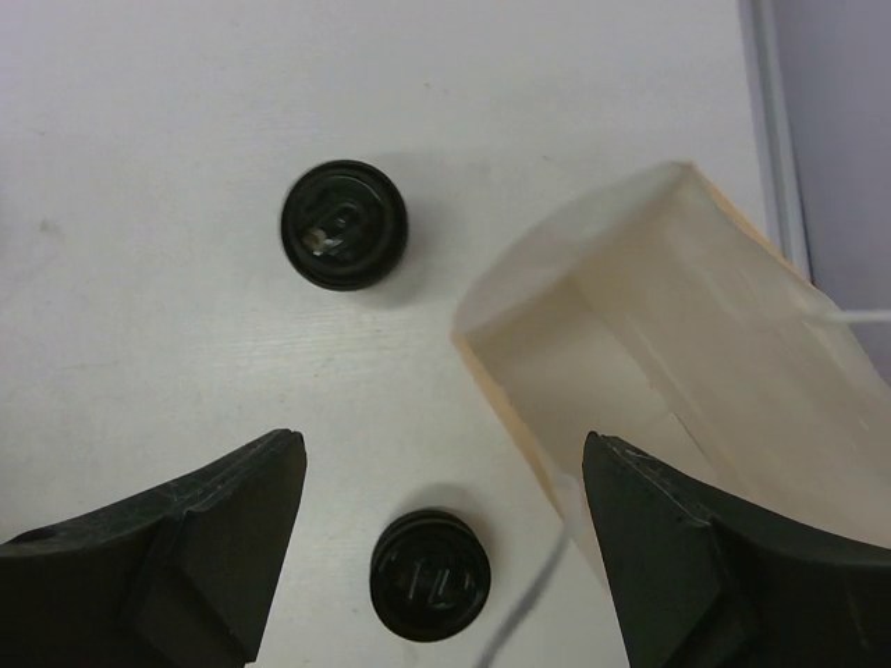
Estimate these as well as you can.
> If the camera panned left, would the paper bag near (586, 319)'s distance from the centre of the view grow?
yes
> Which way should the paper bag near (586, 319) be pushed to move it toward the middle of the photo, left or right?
left
